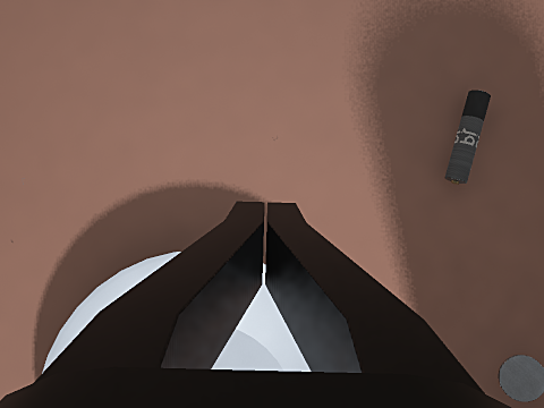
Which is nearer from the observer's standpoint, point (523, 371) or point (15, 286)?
point (523, 371)

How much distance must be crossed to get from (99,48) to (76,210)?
0.091 meters

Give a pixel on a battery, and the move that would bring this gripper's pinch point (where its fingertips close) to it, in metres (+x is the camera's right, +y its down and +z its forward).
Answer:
(467,136), offset (0.094, -0.040, 0.108)

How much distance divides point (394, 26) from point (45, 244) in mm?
217

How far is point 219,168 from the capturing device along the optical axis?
0.290 metres

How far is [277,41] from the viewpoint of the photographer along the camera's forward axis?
29.2 cm

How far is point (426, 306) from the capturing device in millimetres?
267

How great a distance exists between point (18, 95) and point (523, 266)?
28.1 cm

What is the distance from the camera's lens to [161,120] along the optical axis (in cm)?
29.8

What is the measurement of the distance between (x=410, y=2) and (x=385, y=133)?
0.069 m

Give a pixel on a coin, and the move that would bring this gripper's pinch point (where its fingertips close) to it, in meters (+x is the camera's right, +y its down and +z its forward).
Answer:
(523,377), offset (0.117, 0.072, 0.101)

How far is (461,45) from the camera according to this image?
277 mm

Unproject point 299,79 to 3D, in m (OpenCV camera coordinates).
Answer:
(0.014, -0.064, 0.288)

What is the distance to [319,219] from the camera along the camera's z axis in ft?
0.916

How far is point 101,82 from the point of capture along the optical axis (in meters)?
0.306

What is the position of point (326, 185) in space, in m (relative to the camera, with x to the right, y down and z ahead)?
(0.028, -0.009, 0.280)

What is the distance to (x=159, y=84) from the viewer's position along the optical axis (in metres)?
0.301
